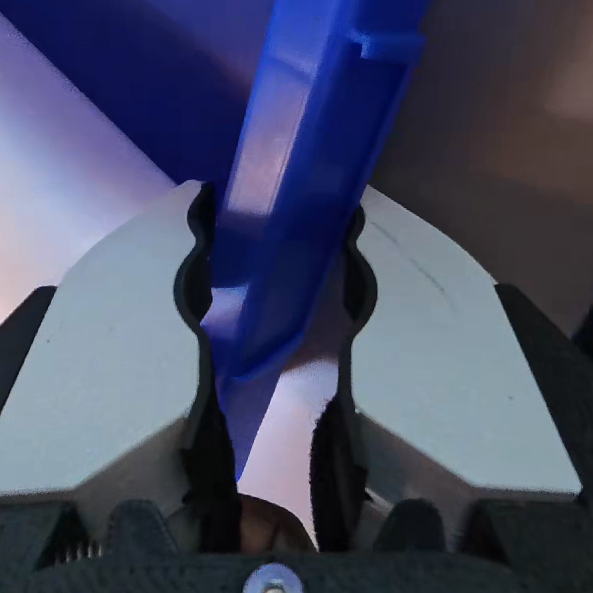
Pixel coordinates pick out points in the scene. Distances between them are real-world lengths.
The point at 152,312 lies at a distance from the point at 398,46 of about 6.1 cm.
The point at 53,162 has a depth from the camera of 13.4 cm.
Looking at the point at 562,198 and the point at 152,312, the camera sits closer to the point at 152,312.
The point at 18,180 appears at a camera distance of 13.3 cm.
